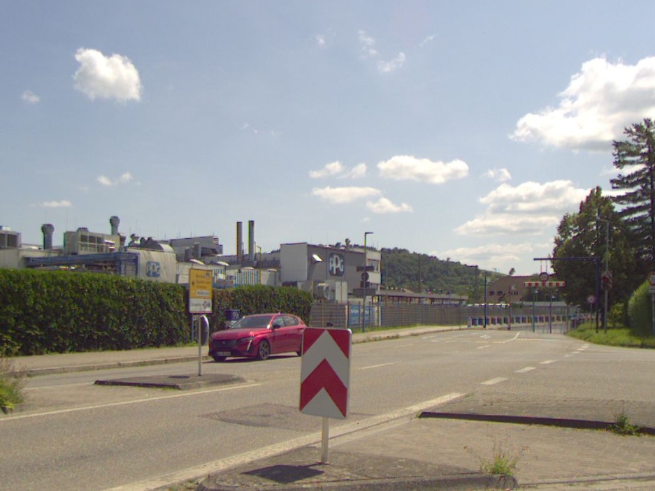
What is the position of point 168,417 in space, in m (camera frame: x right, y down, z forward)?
(-2.00, 2.08, 8.39)

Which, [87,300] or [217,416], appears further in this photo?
[87,300]

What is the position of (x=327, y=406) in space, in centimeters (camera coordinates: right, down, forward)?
(0, 137, 599)

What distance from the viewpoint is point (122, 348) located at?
70.4ft

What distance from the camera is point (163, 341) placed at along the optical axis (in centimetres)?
2508

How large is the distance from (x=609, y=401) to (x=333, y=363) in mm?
5463

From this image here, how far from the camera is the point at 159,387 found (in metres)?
11.4

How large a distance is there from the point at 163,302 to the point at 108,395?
15508mm

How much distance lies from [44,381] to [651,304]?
2997 centimetres

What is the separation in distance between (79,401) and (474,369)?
358 inches

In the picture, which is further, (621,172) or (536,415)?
(621,172)

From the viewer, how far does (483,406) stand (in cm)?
916

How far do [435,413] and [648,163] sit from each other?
6670 centimetres

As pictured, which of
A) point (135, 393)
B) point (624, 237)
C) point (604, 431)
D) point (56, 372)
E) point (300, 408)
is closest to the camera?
point (300, 408)

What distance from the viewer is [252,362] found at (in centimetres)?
1800

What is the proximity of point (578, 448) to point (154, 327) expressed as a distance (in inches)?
788

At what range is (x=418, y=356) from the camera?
1949cm

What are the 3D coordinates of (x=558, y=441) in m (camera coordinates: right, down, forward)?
(2.46, 2.03, 7.49)

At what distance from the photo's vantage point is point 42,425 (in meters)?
7.68

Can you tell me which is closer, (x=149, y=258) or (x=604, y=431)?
(x=604, y=431)

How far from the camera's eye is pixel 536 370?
15229 millimetres

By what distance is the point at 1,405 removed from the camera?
8.79 meters

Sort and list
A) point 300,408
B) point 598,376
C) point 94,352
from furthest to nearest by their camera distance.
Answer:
point 94,352 > point 598,376 > point 300,408
